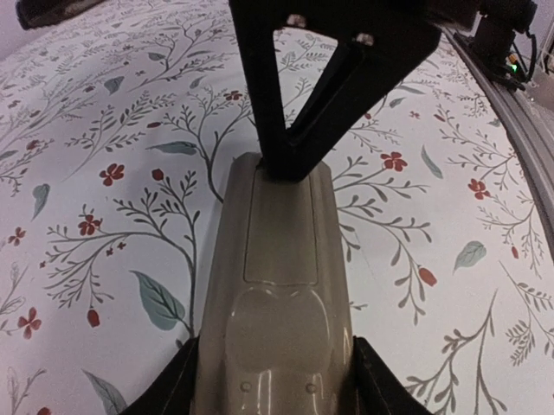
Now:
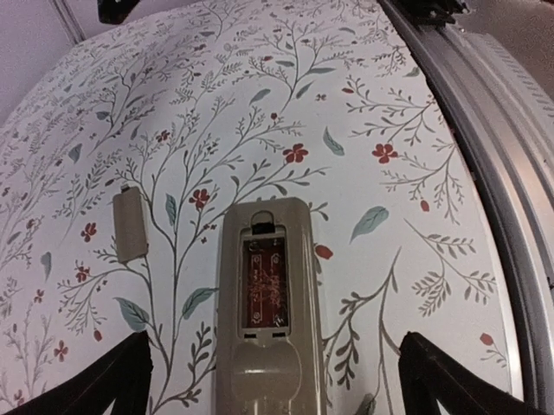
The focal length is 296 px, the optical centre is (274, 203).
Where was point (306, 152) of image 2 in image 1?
[405, 163]
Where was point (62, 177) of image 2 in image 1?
[90, 105]
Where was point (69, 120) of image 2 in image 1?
[113, 52]
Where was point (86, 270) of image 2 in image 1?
[97, 221]
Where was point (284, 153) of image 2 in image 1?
[382, 157]
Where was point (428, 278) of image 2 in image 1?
[518, 327]
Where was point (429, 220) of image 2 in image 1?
[519, 268]
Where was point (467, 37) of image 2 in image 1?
[536, 107]
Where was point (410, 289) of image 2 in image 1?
[504, 335]
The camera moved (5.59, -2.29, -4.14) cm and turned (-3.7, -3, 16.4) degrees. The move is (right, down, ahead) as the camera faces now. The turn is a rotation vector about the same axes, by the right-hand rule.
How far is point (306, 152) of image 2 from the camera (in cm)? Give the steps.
In image 1: (405, 163)
Lens distortion: too large to triangulate
Depth by eye ≈ 20.6 cm
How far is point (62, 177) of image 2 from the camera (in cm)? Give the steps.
In image 1: (90, 105)
Lens distortion: too large to triangulate
Depth by eye ≈ 24.4 cm
